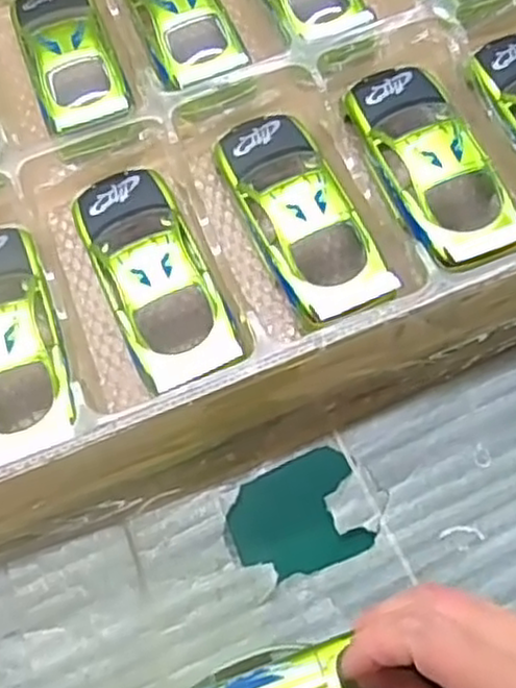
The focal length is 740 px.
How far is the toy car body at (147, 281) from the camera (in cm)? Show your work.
Opposite edges: (113, 175), (201, 377)
True size ≈ 10.8 cm
Apparent size = √((201 − 113)² + (377 − 175)²) = 220 px
Distance from the camera = focal length × true size / apparent size = 740 × 10.8 / 220 = 36.3 cm
